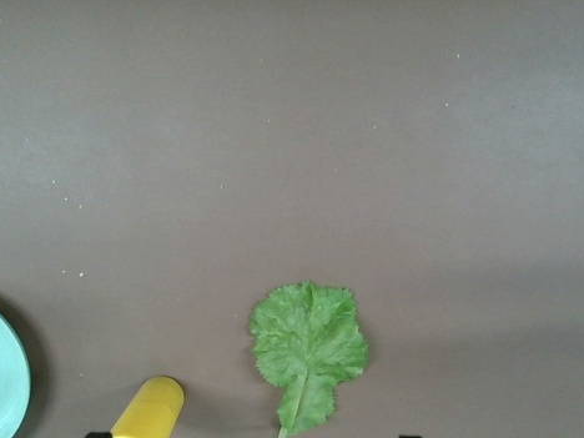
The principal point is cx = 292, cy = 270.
Express the location of the leaf relative to the camera as a 3D vector in mm, with the axes being x forward, y right, z down.
Answer:
(496, 18, 78)
Tell me the x, y and z of the yellow squeeze bottle as seen from the camera, in mm, with x forward, y right, z down.
Answer:
(404, -125, 132)
